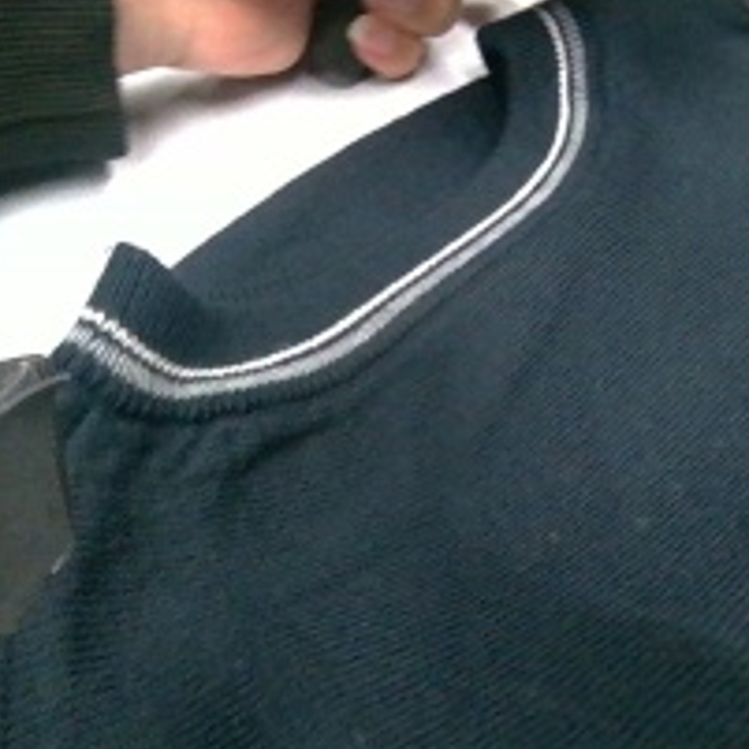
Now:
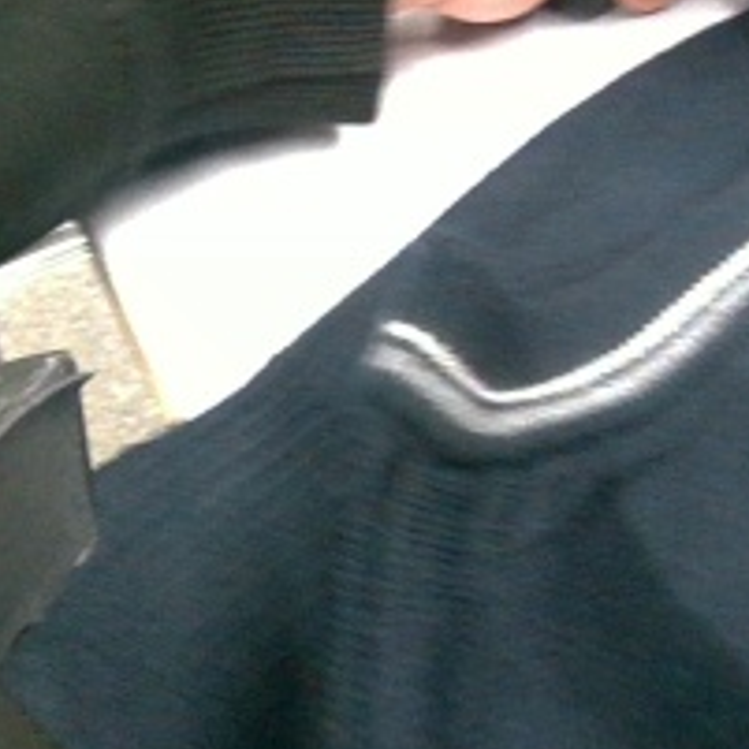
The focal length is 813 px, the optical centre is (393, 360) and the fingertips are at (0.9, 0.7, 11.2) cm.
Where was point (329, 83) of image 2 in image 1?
[75, 121]
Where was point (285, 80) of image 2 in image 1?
[35, 120]
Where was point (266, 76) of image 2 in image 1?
[18, 117]
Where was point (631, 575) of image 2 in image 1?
[288, 509]
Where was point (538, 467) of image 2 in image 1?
[212, 424]
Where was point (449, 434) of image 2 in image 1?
[129, 395]
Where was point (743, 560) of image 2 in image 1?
[385, 496]
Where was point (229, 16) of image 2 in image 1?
out of view
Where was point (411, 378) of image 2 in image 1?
[95, 350]
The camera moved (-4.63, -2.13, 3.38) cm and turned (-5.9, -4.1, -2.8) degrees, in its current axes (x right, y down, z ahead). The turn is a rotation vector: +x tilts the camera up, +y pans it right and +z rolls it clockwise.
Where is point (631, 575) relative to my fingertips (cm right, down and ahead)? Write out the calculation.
In image 1: (288, 509)
Lens distortion: small
Without the rotation = (288, 509) rotated by (5.9, 4.1, 2.8) degrees = (343, 419)
Shift in x = 343 − 631 = -288 px
Pixels from centre = 343 − 393 = -50 px
Depth = (focal length × move right − pixels from centre × move ahead) ÷ shift = (813 × (-4.63) − (-50) × 3.38) ÷ (-288) = (-3764.19 − (-169)) ÷ (-288) = -3595.19 ÷ (-288) = 12.5 cm
Right of the camera = (x − centre x) × depth ÷ focal length = (631 − 393) × 12.5 ÷ 813 = 3.7 cm
Down from the camera = (y − centre y) × depth ÷ focal length = (575 − 360) × 12.5 ÷ 813 = 3.3 cm
From the fingertips = (right, down, depth) − fingertips = (3.7, 3.3, 12.5) − (0.9, 0.7, 11.2) = (2.8, 2.6, 1.3) cm
Is that point where the fingertips would close? no
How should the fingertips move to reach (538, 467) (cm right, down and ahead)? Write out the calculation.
In image 1: (212, 424)
Lens distortion: small
Without the rotation = (212, 424) rotated by (5.9, 4.1, 2.8) degrees = (272, 332)
Shift in x = 272 − 538 = -266 px
Pixels from centre = 272 − 393 = -121 px
Depth = (focal length × move right − pixels from centre × move ahead) ÷ shift = (813 × (-4.63) − (-121) × 3.38) ÷ (-266) = (-3764.19 − (-408.98)) ÷ (-266) = -3355.21 ÷ (-266) = 12.6 cm
Right of the camera = (x − centre x) × depth ÷ focal length = (538 − 393) × 12.6 ÷ 813 = 2.2 cm
Down from the camera = (y − centre y) × depth ÷ focal length = (467 − 360) × 12.6 ÷ 813 = 1.7 cm
From the fingertips = (right, down, depth) − fingertips = (2.2, 1.7, 12.6) − (0.9, 0.7, 11.2) = (1.3, 1.0, 1.4) cm
Is that point where the fingertips would close? maybe
